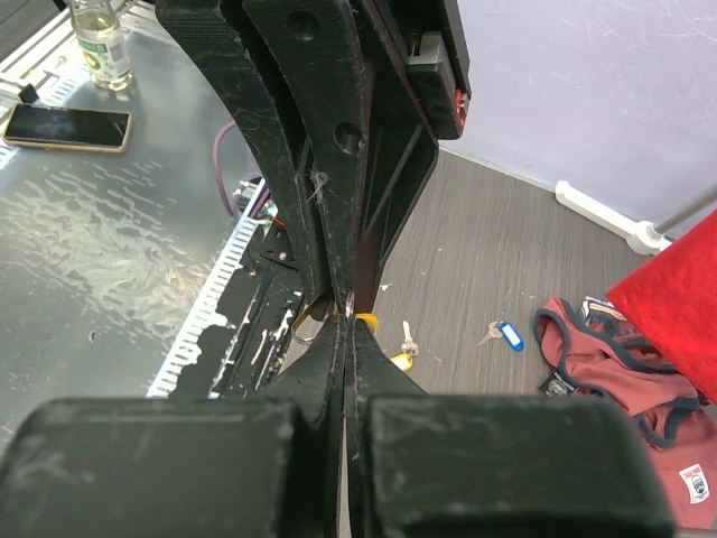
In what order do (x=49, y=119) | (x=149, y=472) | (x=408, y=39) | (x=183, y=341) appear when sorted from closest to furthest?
(x=149, y=472) < (x=408, y=39) < (x=183, y=341) < (x=49, y=119)

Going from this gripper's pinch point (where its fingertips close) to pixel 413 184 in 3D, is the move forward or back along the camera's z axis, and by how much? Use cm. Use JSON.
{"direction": "forward", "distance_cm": 2.6}

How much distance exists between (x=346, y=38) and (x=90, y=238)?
615 mm

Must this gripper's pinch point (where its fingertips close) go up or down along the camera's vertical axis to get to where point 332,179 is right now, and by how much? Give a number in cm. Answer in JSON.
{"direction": "up", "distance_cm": 4.6}

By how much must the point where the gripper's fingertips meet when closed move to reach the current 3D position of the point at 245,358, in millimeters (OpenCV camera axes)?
(-135, 90, 416)

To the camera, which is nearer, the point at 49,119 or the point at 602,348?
the point at 602,348

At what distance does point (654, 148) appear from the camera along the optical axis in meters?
0.760

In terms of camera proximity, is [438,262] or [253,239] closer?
[253,239]

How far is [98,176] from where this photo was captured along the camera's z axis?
641 mm

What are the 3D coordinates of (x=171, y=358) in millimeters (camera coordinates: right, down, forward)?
(-225, 104, 545)

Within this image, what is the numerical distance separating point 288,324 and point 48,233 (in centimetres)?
34.5

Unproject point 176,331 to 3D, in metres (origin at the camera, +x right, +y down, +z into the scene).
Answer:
(-0.225, 0.073, 0.562)

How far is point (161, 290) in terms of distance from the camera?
582 mm

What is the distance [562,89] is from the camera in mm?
725

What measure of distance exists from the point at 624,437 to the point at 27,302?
0.661 m

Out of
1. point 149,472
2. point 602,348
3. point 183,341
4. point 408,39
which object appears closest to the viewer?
point 149,472

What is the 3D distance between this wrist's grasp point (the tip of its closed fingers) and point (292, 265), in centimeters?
49.2

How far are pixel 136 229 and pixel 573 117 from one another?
733 mm

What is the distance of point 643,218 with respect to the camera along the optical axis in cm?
88.6

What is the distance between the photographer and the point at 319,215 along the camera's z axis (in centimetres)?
14.7

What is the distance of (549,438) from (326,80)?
0.316ft

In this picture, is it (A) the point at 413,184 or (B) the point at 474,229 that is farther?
(B) the point at 474,229

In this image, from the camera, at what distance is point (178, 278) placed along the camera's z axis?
23.41 inches

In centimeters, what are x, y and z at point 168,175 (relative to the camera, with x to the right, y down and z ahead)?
(-28.0, -15.0, 66.7)

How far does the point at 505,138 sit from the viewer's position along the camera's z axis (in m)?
0.832

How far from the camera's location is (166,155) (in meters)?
0.683
